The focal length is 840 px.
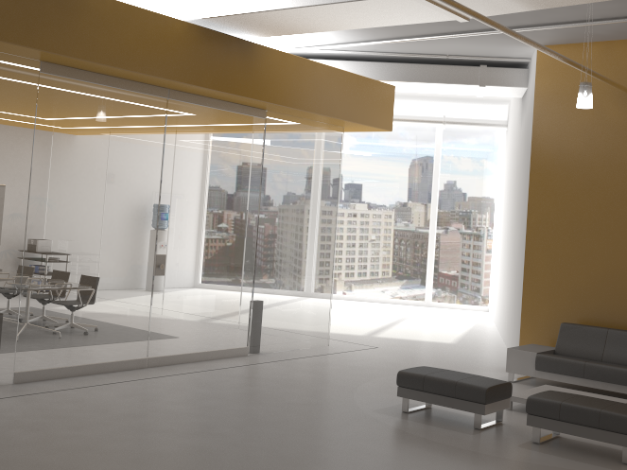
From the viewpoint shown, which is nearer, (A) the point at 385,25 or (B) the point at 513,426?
(B) the point at 513,426

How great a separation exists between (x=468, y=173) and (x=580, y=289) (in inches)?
348

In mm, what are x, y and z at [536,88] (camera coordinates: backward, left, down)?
(-11515, -3114, -2042)

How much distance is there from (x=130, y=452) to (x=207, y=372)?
135 inches

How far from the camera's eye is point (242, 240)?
11055mm

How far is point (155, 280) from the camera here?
9963 millimetres

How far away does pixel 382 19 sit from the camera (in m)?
8.73

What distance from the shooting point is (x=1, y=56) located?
324 inches

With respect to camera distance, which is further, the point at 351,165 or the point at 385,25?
the point at 351,165

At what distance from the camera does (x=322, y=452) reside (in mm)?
6852

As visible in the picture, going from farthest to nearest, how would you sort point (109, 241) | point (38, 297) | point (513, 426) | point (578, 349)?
point (578, 349)
point (109, 241)
point (38, 297)
point (513, 426)

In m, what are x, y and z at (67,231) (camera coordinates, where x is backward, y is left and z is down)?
(-8.98, 2.60, -0.04)

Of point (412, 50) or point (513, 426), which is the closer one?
point (513, 426)

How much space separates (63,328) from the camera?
905 centimetres

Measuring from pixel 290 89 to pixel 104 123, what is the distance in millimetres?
2641

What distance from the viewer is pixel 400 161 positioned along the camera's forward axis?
19.9 meters

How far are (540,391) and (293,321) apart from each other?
3880mm

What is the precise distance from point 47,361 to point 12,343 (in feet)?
1.59

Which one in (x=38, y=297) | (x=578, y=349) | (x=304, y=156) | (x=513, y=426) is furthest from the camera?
(x=304, y=156)

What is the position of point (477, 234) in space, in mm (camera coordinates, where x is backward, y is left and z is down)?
(-19611, -3842, -24)

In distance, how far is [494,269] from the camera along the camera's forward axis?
18.5 meters

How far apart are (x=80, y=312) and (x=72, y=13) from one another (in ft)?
10.4

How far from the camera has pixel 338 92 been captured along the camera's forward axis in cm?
1160
